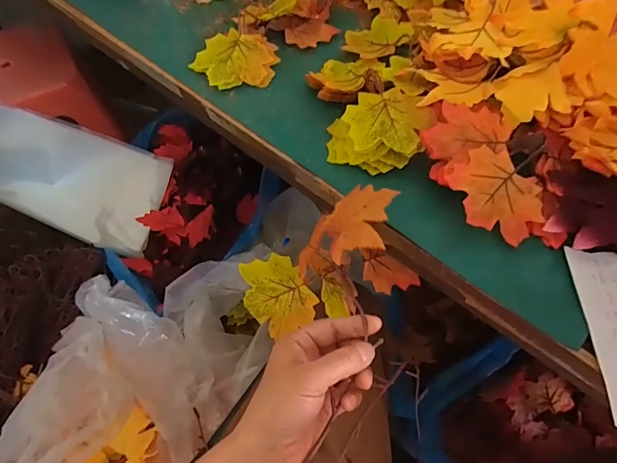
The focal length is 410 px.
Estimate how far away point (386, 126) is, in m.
0.409
